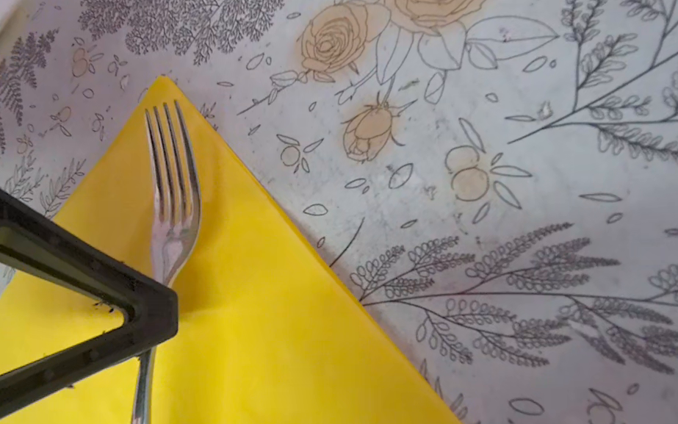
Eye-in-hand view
Let me know the depth of the spot at pixel 391,69. (Unit: mm) A rough figure will do. -> 181 millimetres
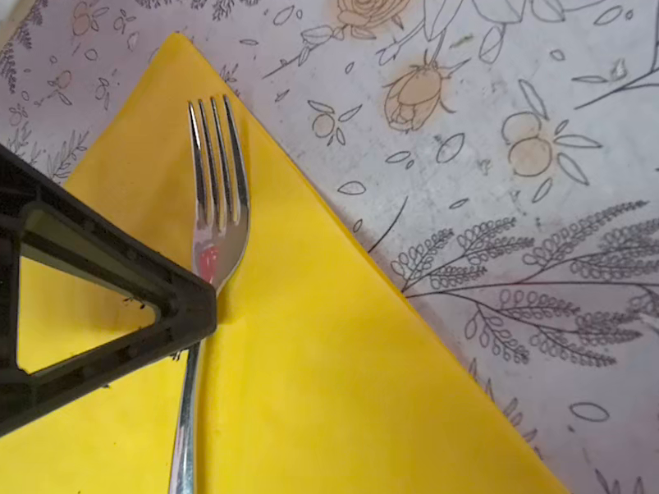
Let me know the depth of the spot at pixel 229,13. (Unit: mm) A rough figure will do. -> 207 millimetres
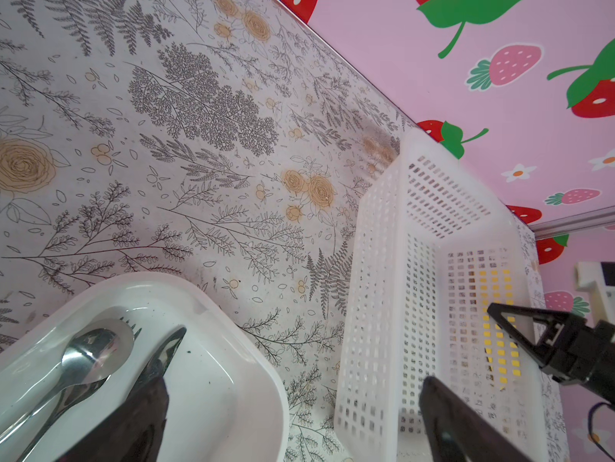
Let me know the depth of the spot at pixel 197,343. (Unit: mm) A rough figure will do. -> 216 millimetres
